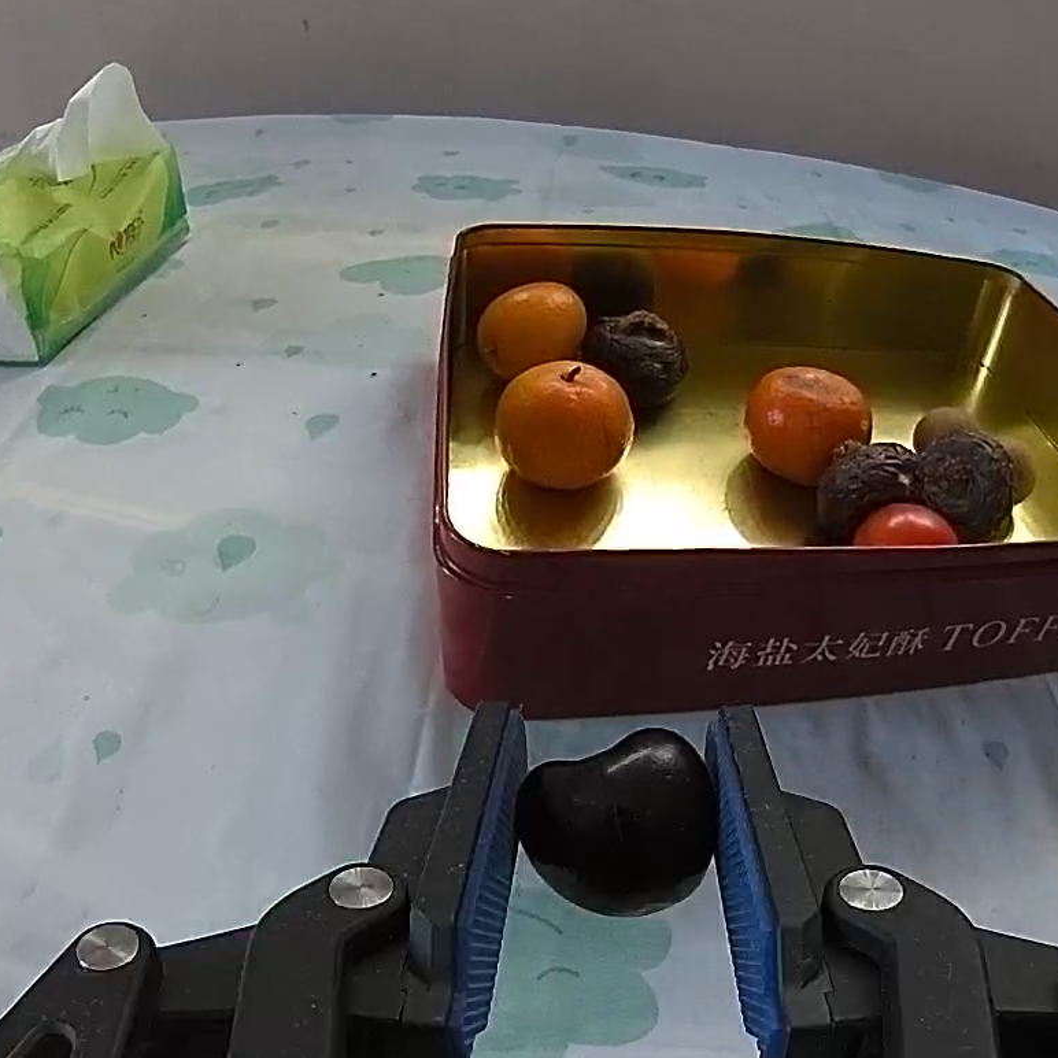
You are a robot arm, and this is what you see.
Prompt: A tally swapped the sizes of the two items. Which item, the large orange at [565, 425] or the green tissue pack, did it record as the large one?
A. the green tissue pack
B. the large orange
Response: B

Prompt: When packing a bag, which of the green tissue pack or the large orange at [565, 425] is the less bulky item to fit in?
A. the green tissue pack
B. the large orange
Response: B

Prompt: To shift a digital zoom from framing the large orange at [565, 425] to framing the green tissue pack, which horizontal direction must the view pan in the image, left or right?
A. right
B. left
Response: B

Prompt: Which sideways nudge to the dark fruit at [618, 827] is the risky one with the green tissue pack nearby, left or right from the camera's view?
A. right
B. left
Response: B

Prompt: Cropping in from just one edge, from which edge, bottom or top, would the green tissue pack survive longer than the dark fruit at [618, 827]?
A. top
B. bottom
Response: B

